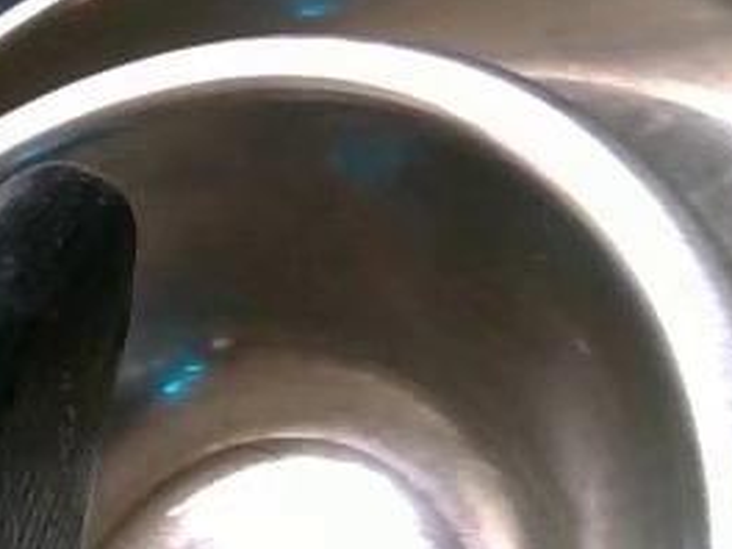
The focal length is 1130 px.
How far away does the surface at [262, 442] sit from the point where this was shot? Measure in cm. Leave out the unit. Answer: 14.7
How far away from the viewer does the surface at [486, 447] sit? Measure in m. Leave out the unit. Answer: 0.134
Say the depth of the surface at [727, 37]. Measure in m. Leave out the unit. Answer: 0.157
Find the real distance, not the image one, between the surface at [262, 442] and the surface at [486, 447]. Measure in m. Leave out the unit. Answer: 0.031
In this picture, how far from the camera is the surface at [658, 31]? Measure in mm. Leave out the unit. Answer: 163
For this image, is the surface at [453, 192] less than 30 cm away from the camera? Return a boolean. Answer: true
